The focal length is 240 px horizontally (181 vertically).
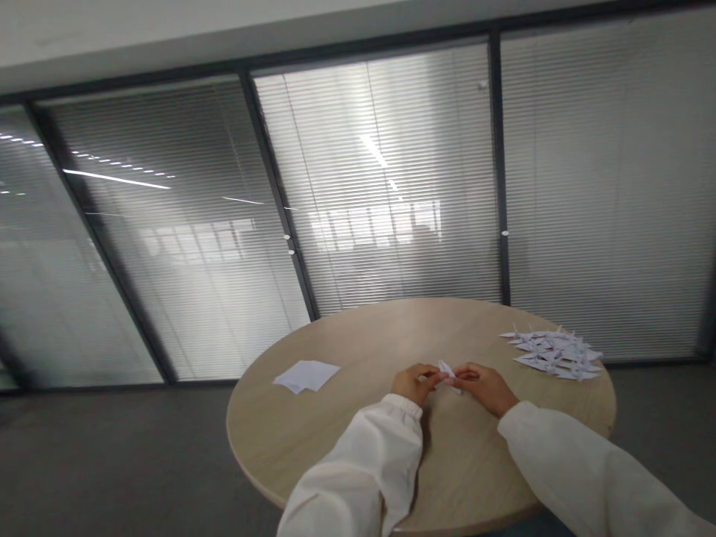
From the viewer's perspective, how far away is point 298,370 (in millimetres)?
607

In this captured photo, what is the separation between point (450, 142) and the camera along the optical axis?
1.057 m

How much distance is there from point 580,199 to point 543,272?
0.508 m

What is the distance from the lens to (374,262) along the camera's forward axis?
5.859ft

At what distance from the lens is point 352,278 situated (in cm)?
176.4

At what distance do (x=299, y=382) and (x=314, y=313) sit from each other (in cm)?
95.1

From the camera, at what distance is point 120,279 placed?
1.913 metres

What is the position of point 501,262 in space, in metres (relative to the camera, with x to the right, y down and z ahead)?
(0.756, -0.044, 1.139)

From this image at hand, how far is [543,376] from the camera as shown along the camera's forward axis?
407mm

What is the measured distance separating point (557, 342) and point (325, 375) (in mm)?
561

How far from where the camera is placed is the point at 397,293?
178.9 centimetres

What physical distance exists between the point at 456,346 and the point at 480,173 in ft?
3.465

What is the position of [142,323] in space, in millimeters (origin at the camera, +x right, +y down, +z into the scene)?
(-1376, 480, 1865)

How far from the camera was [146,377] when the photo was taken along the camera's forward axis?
2.012 metres

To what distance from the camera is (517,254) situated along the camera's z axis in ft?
3.607

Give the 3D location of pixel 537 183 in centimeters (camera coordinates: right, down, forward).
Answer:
(86.7, -55.4, 102.0)
